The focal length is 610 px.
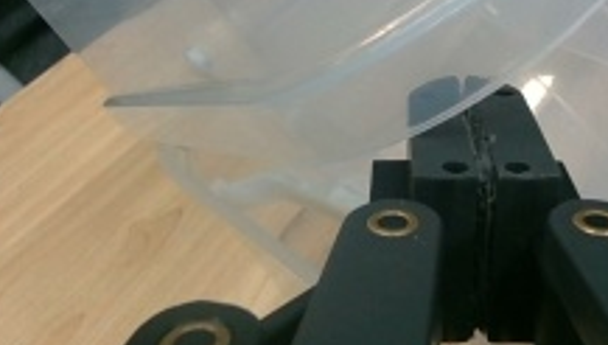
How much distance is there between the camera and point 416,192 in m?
0.088

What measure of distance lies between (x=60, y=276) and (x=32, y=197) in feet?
0.208

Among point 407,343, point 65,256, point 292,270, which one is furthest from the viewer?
point 65,256

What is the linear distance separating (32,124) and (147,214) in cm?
12.5

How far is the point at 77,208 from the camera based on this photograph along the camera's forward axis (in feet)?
1.183

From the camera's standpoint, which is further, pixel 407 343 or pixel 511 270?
pixel 511 270

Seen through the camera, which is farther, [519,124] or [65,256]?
[65,256]

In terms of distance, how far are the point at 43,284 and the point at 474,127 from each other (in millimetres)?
287

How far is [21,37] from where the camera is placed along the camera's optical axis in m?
1.738

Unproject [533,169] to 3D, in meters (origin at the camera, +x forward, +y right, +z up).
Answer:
(0.085, 0.033, 0.000)

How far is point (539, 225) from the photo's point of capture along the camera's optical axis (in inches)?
3.31

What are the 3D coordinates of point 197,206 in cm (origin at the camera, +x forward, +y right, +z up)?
(33.6, -5.4, -1.7)

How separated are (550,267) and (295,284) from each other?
22.2 cm

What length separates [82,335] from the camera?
0.310 m

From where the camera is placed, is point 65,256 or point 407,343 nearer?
point 407,343

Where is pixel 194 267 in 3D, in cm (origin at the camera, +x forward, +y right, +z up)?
(31.3, -5.1, -4.6)

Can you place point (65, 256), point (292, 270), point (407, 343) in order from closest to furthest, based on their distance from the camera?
point (407, 343)
point (292, 270)
point (65, 256)

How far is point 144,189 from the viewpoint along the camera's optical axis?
35.4 cm

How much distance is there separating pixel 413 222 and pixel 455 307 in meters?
0.019

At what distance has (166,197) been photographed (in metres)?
0.346

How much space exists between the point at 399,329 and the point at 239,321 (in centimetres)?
1.7

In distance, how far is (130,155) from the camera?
1.226 ft

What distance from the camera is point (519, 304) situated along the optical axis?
8.8 centimetres
